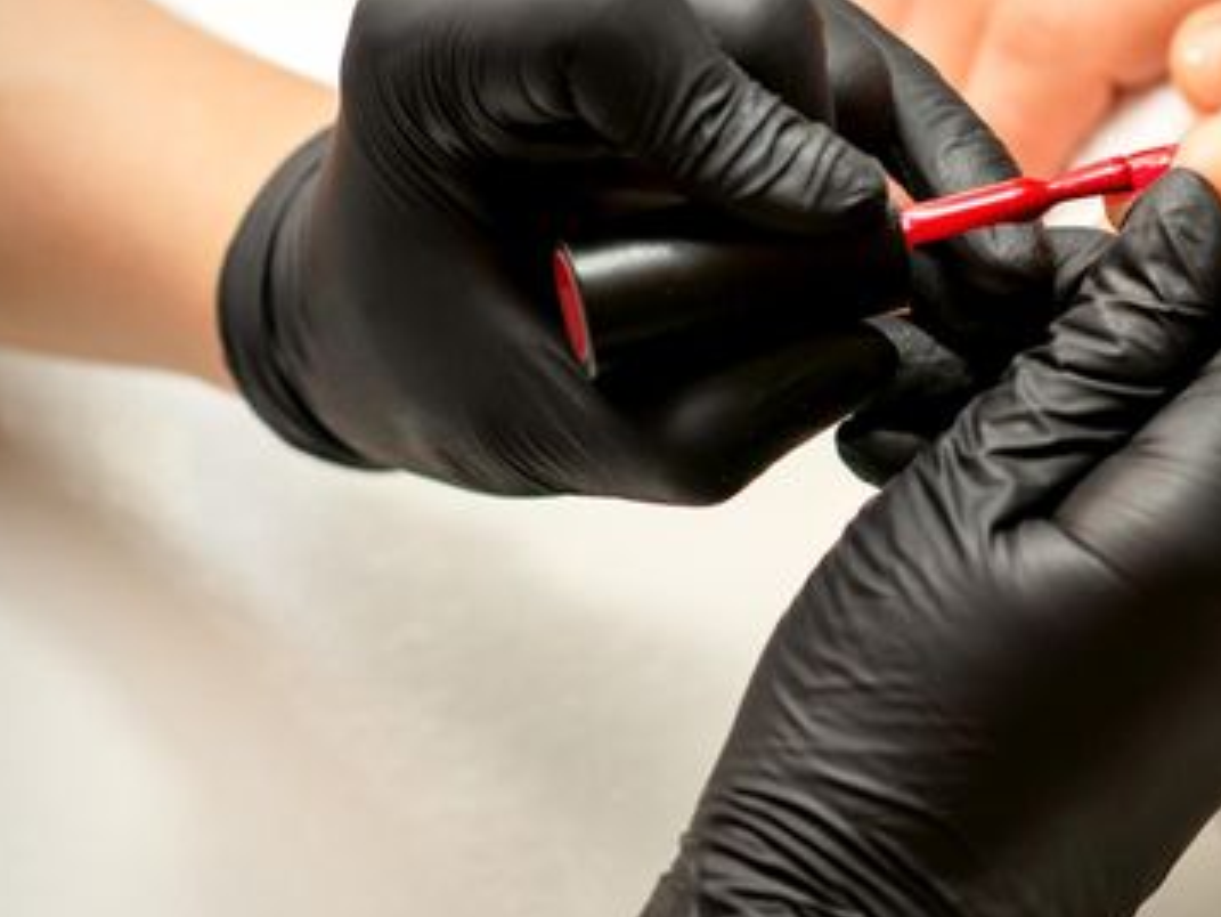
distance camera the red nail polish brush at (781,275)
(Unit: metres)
The red nail polish brush at (781,275) sits about 0.500 m away.

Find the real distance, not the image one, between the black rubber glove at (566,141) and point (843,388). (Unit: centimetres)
It's about 5.8 cm.

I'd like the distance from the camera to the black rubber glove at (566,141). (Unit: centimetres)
50.6 cm or so.

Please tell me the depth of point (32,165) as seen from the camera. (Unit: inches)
Close to 25.0 in.

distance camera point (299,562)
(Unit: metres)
Around 0.623 m.

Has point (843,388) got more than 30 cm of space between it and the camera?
Yes

